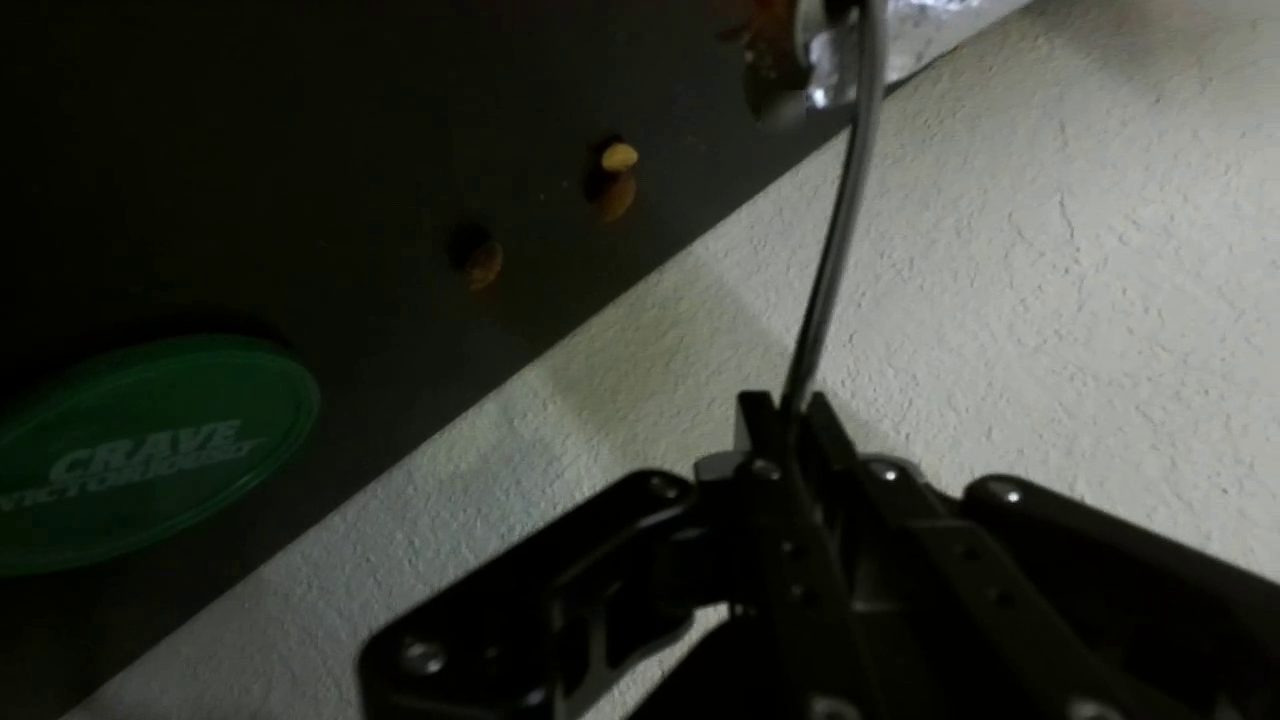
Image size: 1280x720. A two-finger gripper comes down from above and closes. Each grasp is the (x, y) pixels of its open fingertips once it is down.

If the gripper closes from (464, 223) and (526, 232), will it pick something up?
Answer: No

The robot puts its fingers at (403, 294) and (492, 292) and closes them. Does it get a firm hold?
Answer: No

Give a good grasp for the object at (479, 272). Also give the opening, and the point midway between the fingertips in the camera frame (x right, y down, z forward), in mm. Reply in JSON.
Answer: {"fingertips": [[440, 259], [505, 260]], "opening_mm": 28, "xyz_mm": [-52, -31, 222]}

